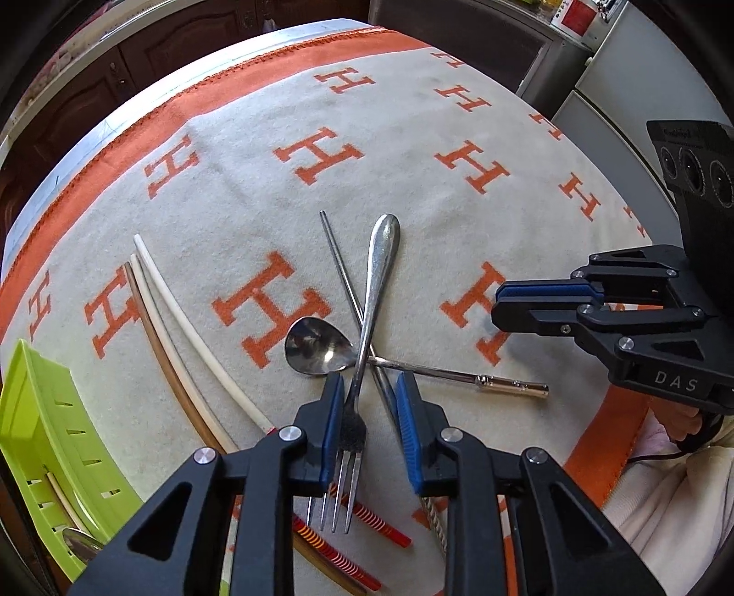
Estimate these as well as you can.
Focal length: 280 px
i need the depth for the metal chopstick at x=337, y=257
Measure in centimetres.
14.5 centimetres.

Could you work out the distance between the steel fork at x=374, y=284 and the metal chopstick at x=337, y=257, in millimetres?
24 millimetres.

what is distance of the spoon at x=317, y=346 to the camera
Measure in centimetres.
13.0 centimetres.

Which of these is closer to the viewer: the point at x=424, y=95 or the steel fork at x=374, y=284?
The steel fork at x=374, y=284.

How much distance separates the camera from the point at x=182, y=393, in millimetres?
114 millimetres.

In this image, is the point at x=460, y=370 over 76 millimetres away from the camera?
Yes.

